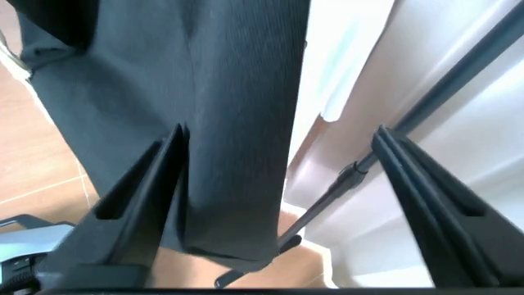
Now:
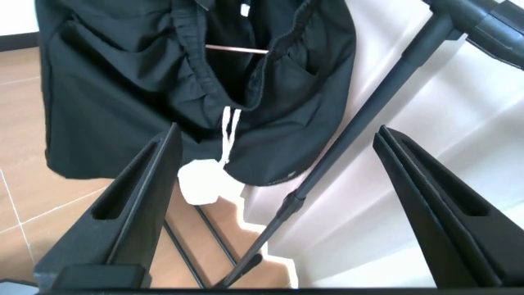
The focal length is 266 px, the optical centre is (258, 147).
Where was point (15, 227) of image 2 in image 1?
[77, 178]
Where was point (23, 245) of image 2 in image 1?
[83, 195]
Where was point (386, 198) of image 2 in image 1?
hidden
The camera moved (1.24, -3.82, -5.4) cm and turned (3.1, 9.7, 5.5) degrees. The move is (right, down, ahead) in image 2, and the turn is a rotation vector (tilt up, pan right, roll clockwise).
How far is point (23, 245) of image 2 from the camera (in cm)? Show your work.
Match in image 1: (83, 195)
Lens distortion: small
Corrected for the turn = (83, 195) rotated by (-3.1, -9.7, -5.5) degrees = (14, 240)
Shift in x = 14 - 23 = -9 px, too small to triangulate
Depth: about 98.5 cm
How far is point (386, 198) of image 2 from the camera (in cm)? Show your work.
Match in image 1: hidden, so can't triangulate
Depth: about 70.2 cm
